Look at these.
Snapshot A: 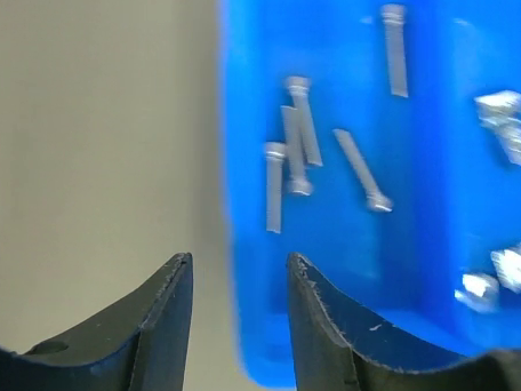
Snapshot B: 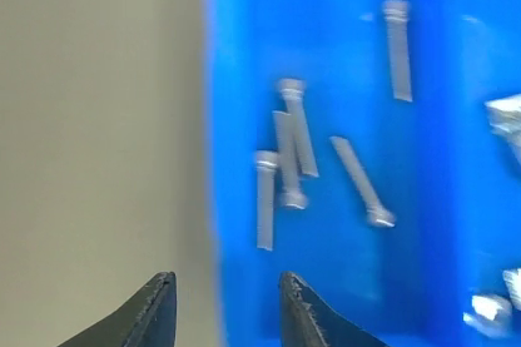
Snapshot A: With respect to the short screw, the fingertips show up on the left side of the frame.
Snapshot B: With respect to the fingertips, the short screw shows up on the right side of the frame.
